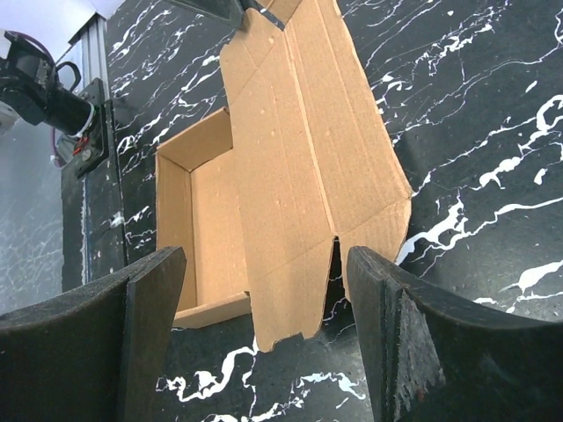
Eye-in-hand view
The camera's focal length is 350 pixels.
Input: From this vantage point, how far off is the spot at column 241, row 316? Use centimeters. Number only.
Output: 30.0
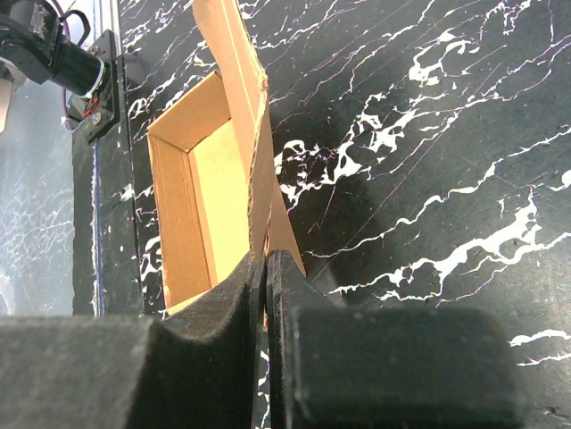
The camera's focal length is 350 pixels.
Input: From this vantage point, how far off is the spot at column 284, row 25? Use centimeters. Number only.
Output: 33.8
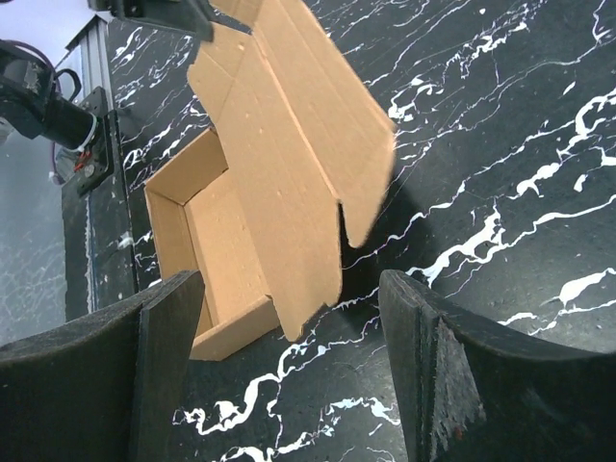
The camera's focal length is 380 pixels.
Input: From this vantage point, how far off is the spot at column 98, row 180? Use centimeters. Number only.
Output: 51.9
